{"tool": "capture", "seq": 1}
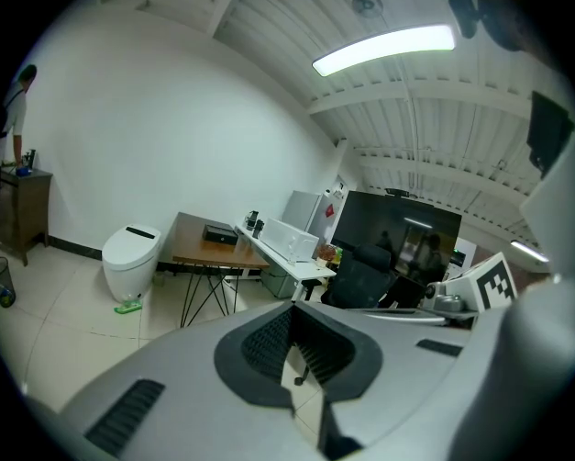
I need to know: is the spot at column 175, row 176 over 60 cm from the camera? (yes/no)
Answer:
yes
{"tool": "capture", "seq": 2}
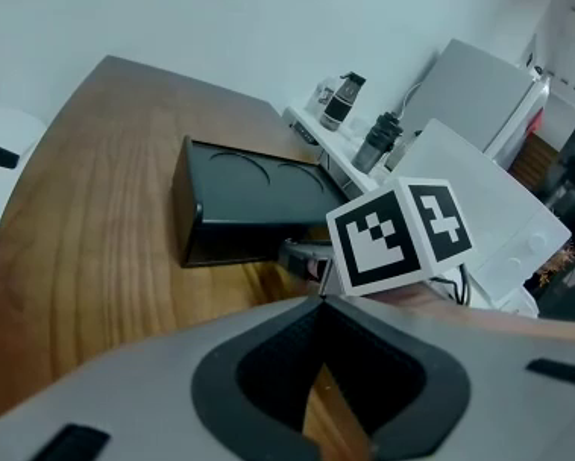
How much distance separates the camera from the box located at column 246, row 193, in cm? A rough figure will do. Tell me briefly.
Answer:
Maybe 27 cm.
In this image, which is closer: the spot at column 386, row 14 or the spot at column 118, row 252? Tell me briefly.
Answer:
the spot at column 118, row 252
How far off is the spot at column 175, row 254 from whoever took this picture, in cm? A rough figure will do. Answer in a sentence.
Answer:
That's 25 cm.
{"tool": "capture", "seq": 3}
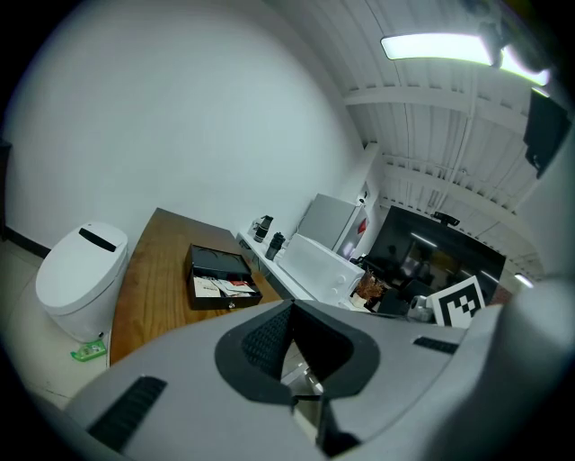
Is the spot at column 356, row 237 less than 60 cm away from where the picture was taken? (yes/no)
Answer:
no
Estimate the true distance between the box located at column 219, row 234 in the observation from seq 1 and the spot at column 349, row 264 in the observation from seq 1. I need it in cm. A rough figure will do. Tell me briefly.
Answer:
About 111 cm, straight-line.
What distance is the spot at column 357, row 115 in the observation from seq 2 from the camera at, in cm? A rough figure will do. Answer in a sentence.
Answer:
It's roughly 101 cm from the lens.
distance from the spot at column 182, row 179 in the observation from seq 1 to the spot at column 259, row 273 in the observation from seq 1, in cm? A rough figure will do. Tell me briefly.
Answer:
Looks like 160 cm.
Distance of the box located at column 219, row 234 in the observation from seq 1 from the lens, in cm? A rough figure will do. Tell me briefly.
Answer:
Somewhere near 93 cm.
